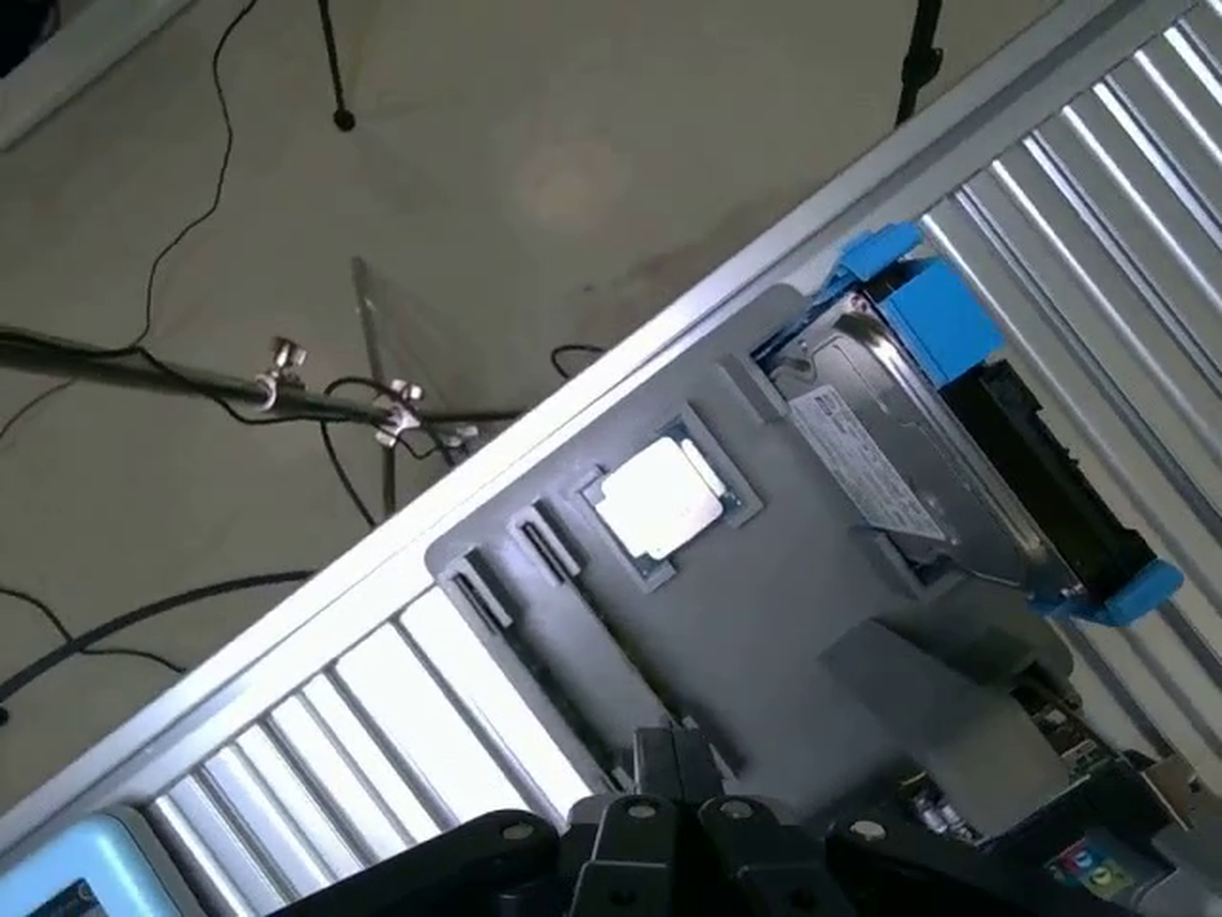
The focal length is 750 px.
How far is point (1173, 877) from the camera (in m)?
0.274
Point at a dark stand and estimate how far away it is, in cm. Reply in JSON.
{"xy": [134, 369], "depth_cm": 36.2}
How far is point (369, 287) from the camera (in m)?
1.212
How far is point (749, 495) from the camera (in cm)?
32.3
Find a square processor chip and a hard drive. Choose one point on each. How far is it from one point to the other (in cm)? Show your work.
Square processor chip: at (659, 497), depth ≈ 32.1 cm
Hard drive: at (898, 480), depth ≈ 23.9 cm
Difference in the image plane ≈ 7.1 cm
Depth difference = 32.1 - 23.9 = 8.2 cm
Distance = sqrt(difference in the image plane^2 + depth difference^2) = sqrt(7.1^2 + 8.2^2) = 10.8 cm
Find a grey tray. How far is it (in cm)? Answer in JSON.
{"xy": [802, 633], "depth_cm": 33.2}
